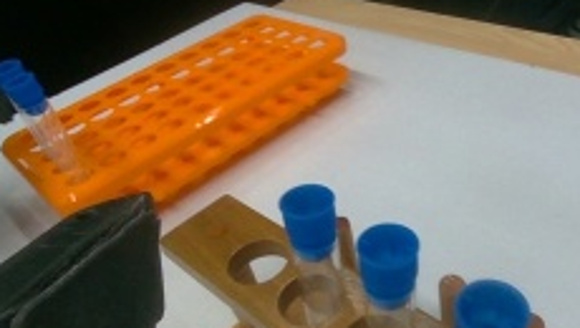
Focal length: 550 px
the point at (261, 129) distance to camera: 414 millimeters
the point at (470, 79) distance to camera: 435 millimeters
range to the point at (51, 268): 69 millimeters
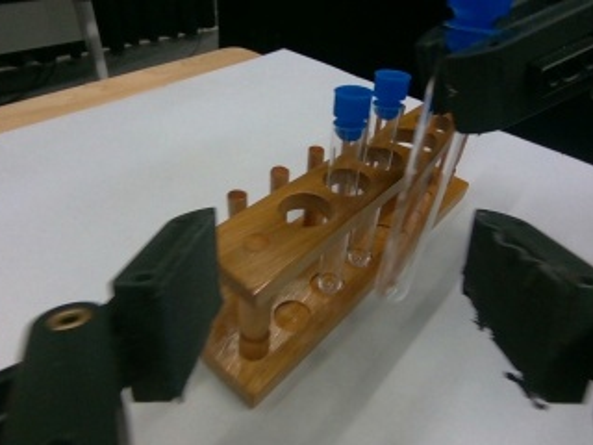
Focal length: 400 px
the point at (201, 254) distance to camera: 87 millimeters
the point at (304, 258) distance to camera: 150 millimeters
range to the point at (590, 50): 101 millimeters
